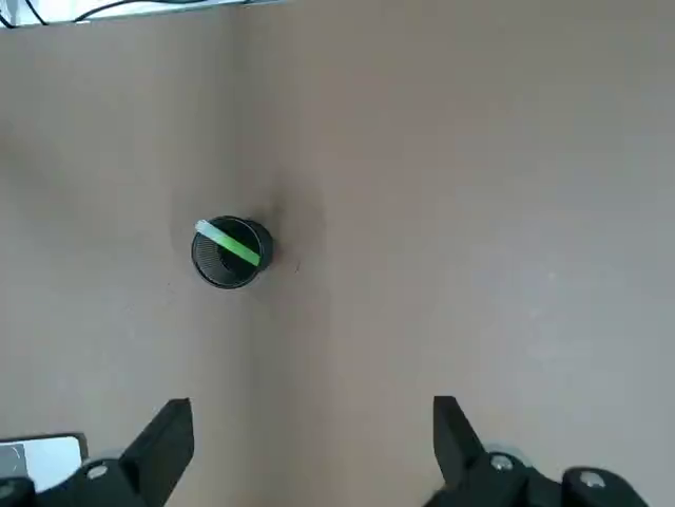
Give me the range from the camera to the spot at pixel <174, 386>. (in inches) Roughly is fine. 24 in, roughly.
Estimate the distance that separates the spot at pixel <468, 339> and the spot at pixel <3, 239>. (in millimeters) About 708 mm, straight-line.
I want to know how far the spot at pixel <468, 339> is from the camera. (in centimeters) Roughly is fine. Roughly 59 cm.
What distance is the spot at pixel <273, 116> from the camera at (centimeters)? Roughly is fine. Estimated at 58 cm.
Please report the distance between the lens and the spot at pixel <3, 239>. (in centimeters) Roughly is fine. Estimated at 61 cm.
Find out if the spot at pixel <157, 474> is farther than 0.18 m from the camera no
